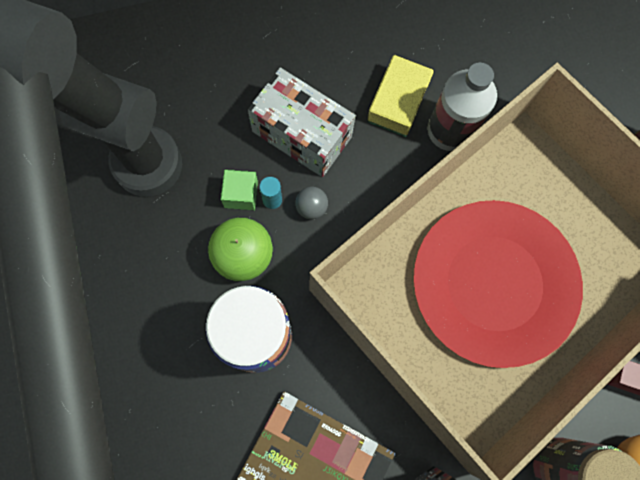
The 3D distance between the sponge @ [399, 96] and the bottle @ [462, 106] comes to 11 cm.
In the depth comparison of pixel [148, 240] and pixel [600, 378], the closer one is pixel [600, 378].
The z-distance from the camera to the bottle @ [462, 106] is 73 cm.
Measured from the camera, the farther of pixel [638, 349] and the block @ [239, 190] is the block @ [239, 190].
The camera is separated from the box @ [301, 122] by 77 cm.
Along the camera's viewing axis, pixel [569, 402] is 67 cm out.
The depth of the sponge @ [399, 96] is 82 cm.
